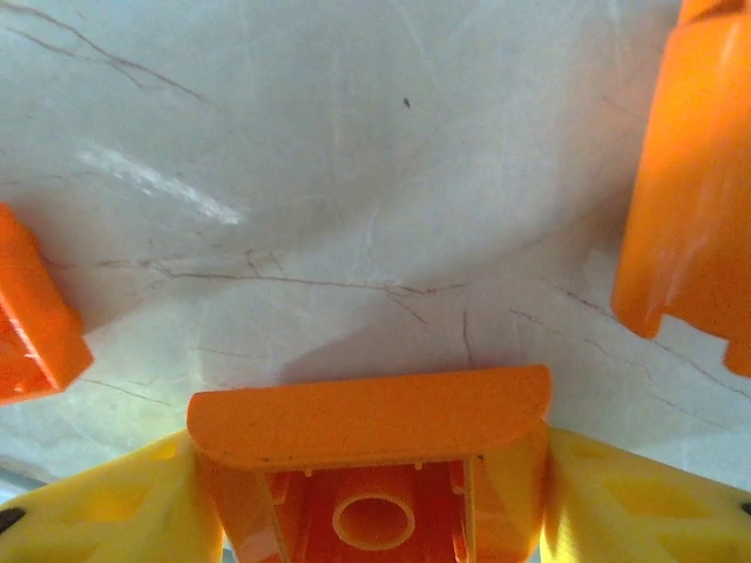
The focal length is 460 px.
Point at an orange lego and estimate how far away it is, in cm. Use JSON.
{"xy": [397, 474], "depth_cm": 8.1}
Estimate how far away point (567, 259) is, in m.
0.079
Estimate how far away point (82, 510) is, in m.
0.064
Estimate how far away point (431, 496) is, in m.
0.086
